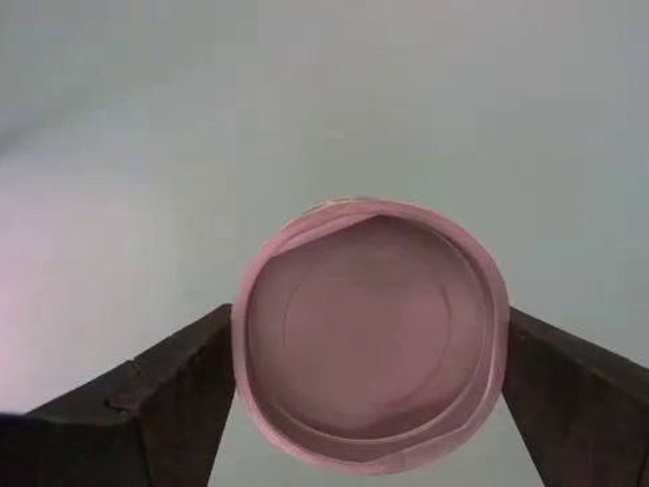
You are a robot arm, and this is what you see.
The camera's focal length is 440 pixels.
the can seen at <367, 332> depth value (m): 0.103
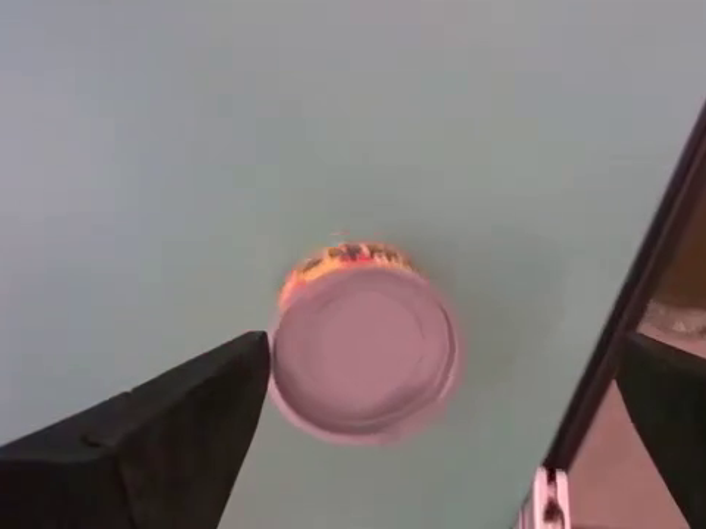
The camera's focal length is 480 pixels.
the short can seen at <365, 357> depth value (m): 0.157
